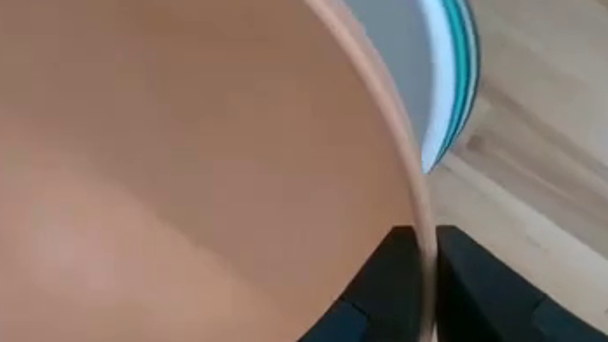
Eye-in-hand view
### Report the depth value at point (182, 152). In cm, please. Tell me briefly.
The camera sees point (182, 152) at a depth of 14.5 cm.

### Camera distance of point (560, 124) in cm? Tell me briefly.
Point (560, 124) has a depth from the camera of 35.1 cm.

### How far from point (560, 124) is point (182, 152) in cm? Tell me briefly.
The distance of point (182, 152) from point (560, 124) is about 28.5 cm.

### camera distance: point (499, 304) less than point (385, 79)? Write 1 for yes and 0 for no.
1

